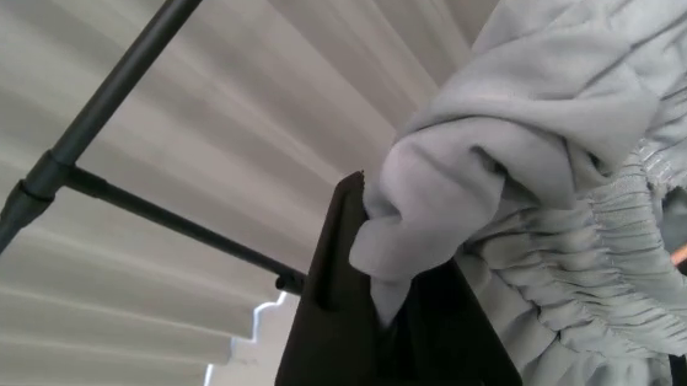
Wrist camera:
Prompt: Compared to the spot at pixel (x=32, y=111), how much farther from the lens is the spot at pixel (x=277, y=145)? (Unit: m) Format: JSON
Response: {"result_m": 0.40}

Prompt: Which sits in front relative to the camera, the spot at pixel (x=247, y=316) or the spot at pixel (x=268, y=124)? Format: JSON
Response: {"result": "spot at pixel (x=268, y=124)"}

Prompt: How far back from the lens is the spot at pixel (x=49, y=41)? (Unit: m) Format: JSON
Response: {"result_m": 0.83}

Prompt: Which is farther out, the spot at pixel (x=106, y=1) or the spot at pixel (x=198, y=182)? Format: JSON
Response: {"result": "spot at pixel (x=198, y=182)"}

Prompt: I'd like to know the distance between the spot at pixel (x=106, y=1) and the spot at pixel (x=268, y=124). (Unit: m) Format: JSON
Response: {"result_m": 0.50}

